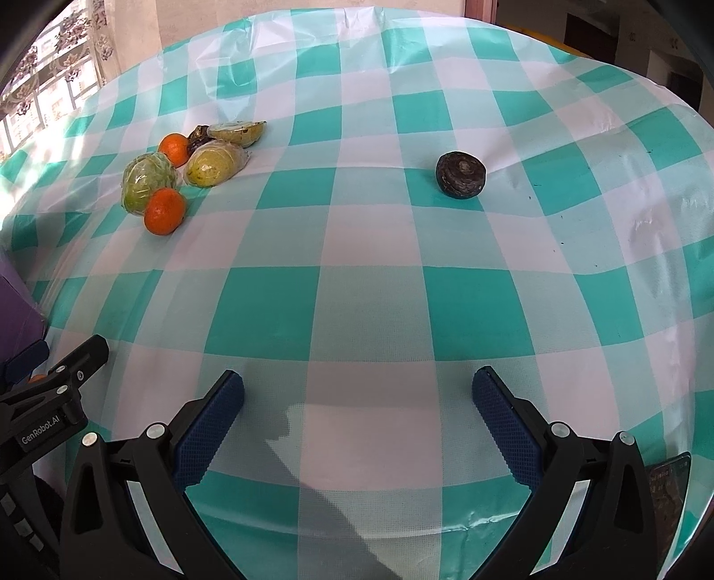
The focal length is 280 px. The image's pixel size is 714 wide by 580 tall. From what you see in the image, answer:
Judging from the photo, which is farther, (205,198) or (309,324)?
(205,198)

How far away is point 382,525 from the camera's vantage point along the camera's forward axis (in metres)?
0.08

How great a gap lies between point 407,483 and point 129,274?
0.23 m

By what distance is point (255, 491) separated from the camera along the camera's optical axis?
86mm

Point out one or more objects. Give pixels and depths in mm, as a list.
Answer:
- dark fruit (461, 173): 177 mm

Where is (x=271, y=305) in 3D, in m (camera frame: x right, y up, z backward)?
(-0.045, -0.005, -0.138)

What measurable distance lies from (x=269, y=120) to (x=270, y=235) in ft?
0.68

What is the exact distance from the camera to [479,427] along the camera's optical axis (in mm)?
101

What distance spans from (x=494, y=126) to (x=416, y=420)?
0.886 ft

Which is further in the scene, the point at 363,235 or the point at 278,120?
the point at 278,120

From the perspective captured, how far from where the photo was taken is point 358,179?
20.3 cm

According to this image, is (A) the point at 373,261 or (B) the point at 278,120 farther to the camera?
(B) the point at 278,120

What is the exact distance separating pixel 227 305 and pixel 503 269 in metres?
0.16

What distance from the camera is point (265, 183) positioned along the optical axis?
0.21 meters

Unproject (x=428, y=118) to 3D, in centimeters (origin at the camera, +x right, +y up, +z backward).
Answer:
(7.0, 18.1, -23.1)

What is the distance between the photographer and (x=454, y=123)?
8.84 inches

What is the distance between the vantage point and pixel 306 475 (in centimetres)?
9.2

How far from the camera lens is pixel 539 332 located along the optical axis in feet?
0.41
